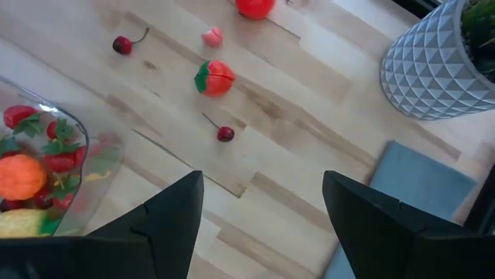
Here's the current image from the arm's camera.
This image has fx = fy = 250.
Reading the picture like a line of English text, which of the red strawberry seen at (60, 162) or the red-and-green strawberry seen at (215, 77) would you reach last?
the red-and-green strawberry
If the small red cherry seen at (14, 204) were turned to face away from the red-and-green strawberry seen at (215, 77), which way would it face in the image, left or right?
left
